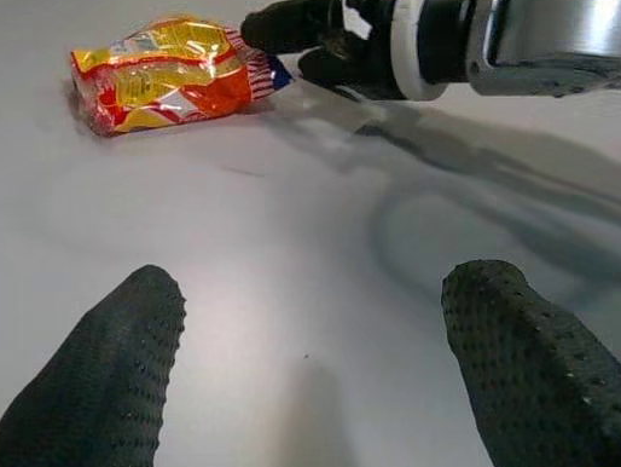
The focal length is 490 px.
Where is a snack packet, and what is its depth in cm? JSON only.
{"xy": [185, 70], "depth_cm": 25.7}
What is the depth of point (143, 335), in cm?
7.7
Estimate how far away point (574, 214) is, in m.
0.208
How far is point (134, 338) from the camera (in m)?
0.073
